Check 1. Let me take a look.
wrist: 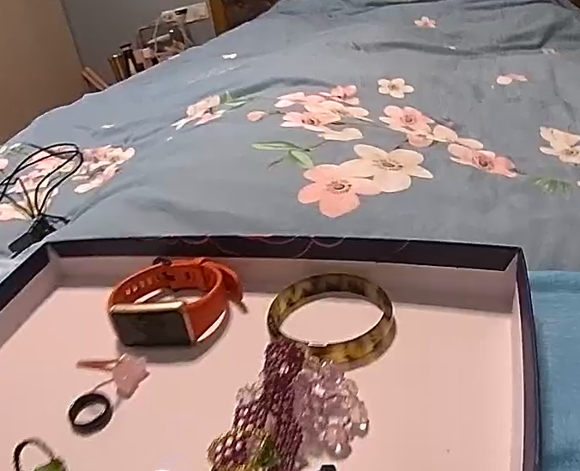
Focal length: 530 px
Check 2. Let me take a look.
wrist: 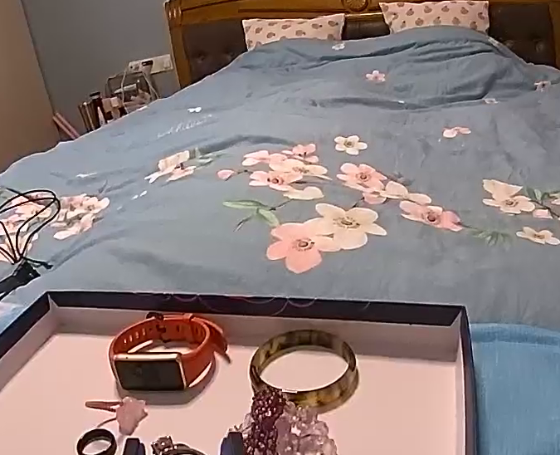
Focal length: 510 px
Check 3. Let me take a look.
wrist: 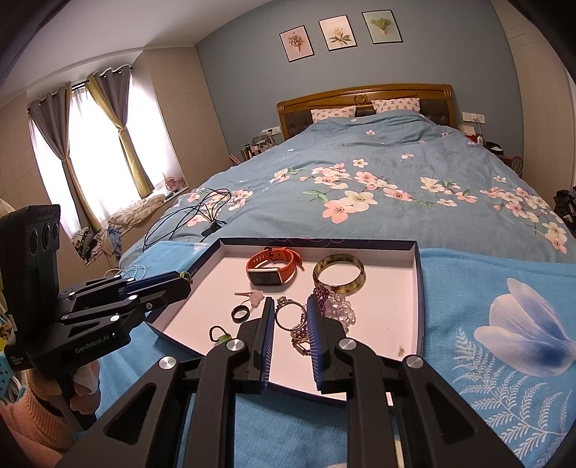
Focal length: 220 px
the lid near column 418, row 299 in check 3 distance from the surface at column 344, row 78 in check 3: 89 in
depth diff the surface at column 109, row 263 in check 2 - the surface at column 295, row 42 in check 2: -55 in
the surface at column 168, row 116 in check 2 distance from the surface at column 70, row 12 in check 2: 62 in
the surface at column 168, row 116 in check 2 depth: 58 in
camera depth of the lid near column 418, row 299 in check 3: 7 in
